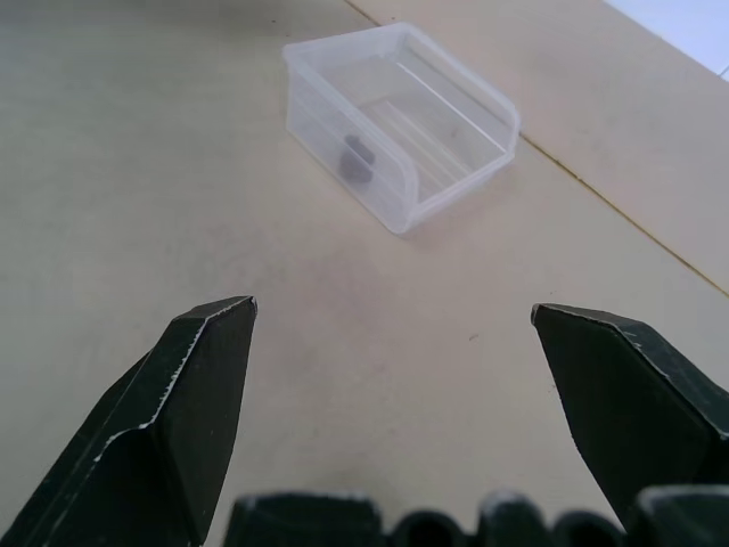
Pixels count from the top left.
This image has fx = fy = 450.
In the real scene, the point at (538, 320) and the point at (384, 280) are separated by 111 millimetres, point to point.
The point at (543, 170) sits 299 millimetres from the camera.
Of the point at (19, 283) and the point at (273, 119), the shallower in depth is the point at (19, 283).
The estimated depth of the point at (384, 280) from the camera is 208 millimetres.
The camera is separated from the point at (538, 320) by 100 millimetres.
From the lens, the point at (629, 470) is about 70 millimetres away.
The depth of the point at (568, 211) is 282 millimetres.
